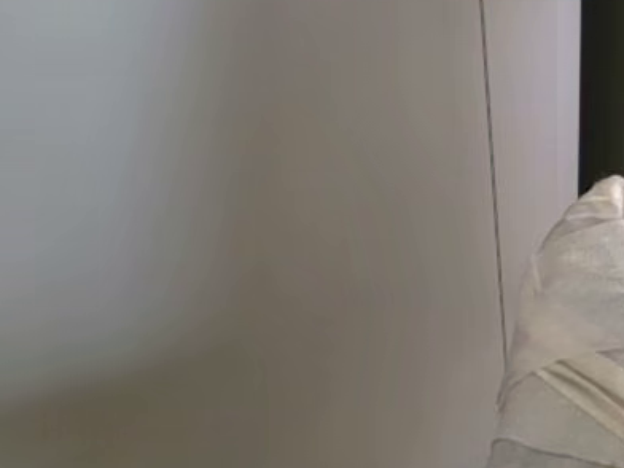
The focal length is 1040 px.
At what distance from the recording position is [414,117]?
0.587 m

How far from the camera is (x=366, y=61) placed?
545mm

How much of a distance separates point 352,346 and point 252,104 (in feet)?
0.716

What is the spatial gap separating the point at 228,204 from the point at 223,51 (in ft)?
0.292

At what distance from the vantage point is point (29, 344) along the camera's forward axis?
553 mm

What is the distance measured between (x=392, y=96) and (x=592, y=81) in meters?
0.145

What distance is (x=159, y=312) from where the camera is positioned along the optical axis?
0.581 metres

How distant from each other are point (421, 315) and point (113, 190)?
0.260 metres

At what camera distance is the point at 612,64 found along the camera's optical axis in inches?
24.16

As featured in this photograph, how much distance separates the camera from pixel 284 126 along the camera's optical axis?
0.542 metres

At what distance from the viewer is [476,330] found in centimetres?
74.0

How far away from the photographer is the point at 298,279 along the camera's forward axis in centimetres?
62.0

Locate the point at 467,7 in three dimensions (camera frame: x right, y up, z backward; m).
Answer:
(0.081, 0.118, -0.548)

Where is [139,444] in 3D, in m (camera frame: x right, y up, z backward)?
(-0.096, -0.122, -0.642)

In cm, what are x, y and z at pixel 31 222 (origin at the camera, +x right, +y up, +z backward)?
(-12.0, 0.5, -50.6)

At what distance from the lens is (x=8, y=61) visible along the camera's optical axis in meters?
0.454

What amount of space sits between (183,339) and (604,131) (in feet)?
0.940
